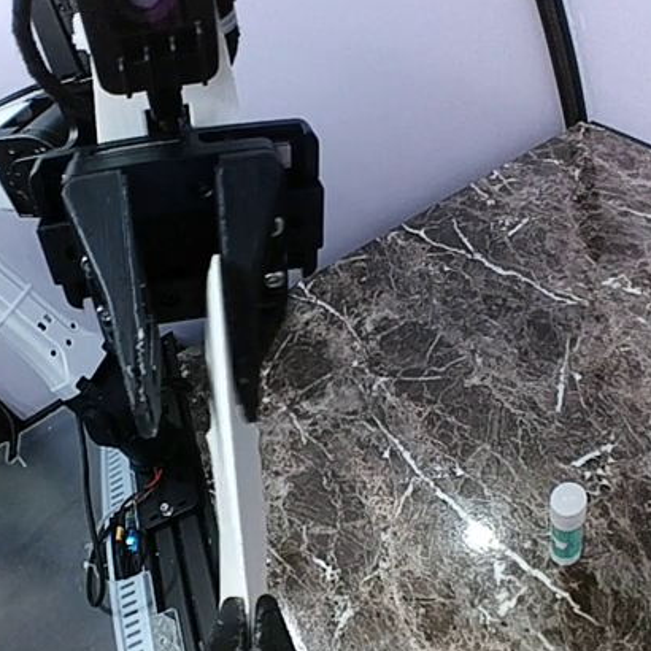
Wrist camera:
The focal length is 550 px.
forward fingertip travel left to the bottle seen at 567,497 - 150 mm
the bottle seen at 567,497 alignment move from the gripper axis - right 191 mm; down 118 mm
